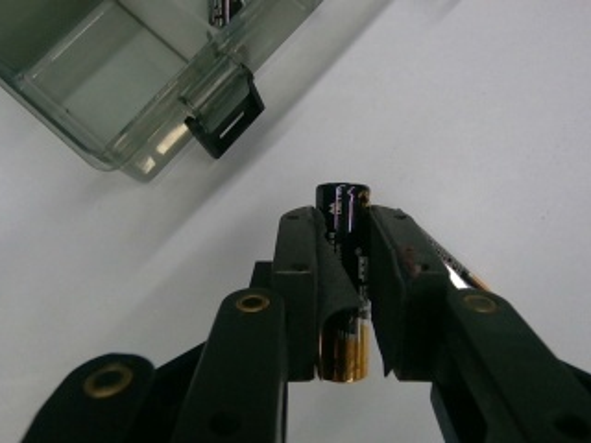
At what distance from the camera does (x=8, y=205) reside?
0.146 m

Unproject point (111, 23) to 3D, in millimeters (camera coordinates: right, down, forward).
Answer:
(-71, -77, 156)

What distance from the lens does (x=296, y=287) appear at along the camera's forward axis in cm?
7.1

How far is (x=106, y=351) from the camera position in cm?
14.1

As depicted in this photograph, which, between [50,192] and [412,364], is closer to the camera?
[412,364]

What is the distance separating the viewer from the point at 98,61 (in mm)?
154

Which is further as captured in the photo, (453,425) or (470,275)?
(470,275)

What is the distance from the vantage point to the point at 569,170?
158mm

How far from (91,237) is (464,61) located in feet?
0.527

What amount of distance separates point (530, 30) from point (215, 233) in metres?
0.155

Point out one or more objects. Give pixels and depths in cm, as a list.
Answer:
- battery (344,216): 9.3 cm

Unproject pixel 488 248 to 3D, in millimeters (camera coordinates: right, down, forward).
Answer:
(74, 10, 152)

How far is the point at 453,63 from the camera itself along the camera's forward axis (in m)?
0.162

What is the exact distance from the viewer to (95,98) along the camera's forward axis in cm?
15.2

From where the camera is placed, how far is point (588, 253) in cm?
15.3

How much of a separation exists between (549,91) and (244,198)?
13.2 centimetres

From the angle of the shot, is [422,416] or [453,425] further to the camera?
[422,416]

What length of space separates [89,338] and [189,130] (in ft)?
0.265
